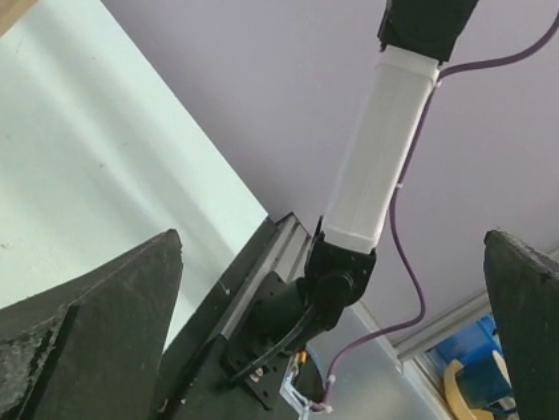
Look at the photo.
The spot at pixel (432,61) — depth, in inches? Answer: 17
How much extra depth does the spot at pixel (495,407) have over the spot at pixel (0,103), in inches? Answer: 21
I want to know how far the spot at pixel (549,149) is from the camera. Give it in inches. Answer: 30
